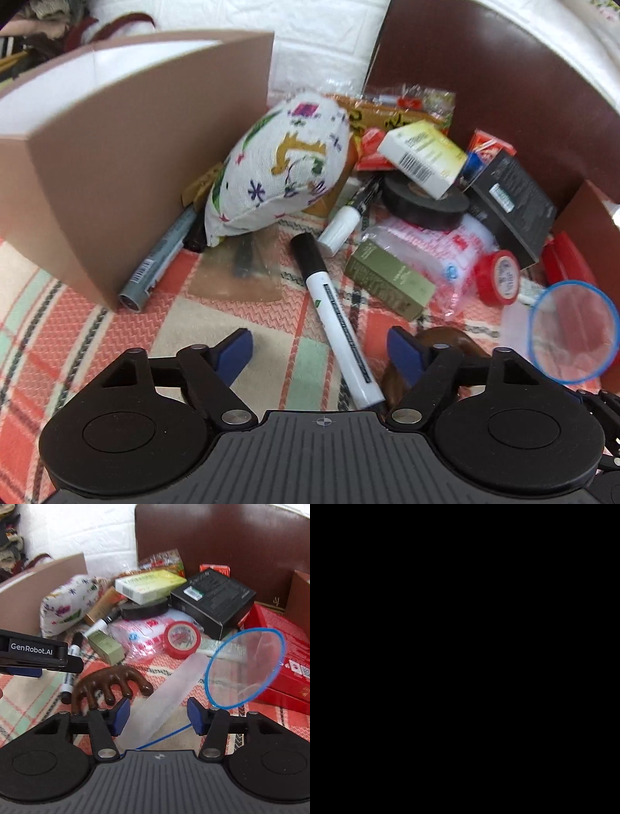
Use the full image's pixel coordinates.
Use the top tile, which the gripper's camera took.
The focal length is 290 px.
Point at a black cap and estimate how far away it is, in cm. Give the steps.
Pixel: (309, 256)
Edge pixels: (295, 259), (319, 250)
Size in the image = sqrt((319 - 295)^2 + (259 - 250)^2) = 26 px
Actual size: about 1.7 cm
Depth = focal length * actual size / size in the image = 290 * 1.7 / 26 = 19.0 cm
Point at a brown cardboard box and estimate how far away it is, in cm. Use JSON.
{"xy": [116, 156], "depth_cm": 10.6}
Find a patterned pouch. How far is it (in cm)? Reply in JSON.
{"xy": [280, 167], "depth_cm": 12.6}
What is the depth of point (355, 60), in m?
0.292
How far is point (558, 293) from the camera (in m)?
0.201
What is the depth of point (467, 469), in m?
0.039
